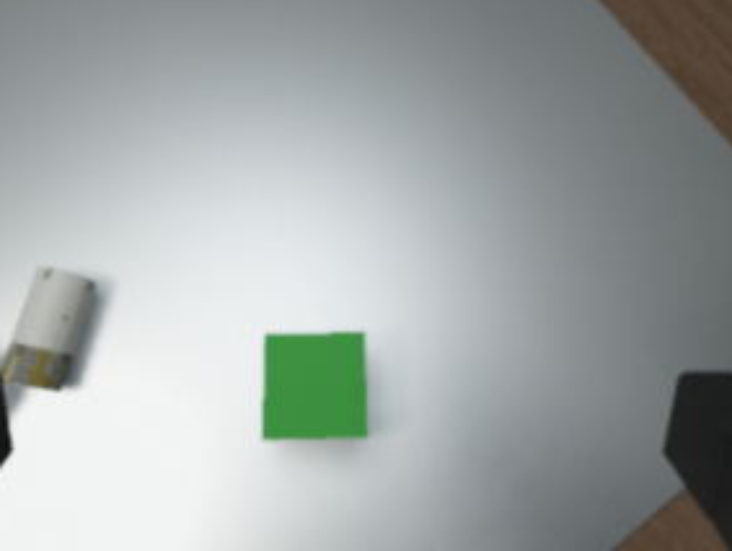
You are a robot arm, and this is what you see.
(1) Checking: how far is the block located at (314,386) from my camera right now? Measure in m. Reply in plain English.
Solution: Its depth is about 0.264 m.
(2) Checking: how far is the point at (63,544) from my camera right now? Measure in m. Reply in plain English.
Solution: Its depth is about 0.285 m.
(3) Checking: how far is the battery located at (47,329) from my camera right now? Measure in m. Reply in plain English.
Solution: Its depth is about 0.280 m.
